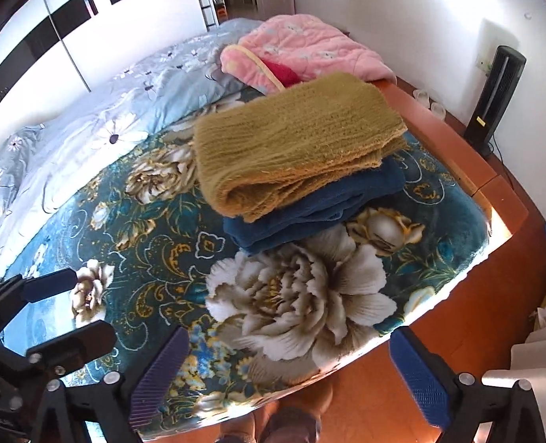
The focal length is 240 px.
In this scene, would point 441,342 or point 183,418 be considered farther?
point 441,342

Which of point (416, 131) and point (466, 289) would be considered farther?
point (466, 289)

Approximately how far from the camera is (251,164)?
8.85 inches

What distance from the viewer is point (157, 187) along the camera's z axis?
0.480 meters

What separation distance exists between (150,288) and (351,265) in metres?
0.331

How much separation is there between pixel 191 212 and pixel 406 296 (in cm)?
39.0

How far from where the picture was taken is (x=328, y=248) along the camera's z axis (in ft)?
1.156

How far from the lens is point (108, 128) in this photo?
1.852ft

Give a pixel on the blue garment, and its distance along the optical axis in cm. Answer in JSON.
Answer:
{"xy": [314, 210], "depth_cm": 27.2}

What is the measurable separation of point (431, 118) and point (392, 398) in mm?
917

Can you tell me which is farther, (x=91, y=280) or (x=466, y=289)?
(x=466, y=289)

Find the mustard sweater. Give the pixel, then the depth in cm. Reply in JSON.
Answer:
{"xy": [299, 143], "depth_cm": 24.6}

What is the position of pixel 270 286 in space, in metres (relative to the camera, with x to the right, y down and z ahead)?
(-0.004, 0.093, 0.337)

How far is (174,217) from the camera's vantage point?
1.416 ft

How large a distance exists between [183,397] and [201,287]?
0.178m

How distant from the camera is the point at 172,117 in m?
0.582

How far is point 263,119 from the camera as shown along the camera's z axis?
0.284 meters

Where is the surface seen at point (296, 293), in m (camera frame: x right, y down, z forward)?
(0.033, 0.101, 0.329)

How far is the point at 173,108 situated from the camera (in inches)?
22.76
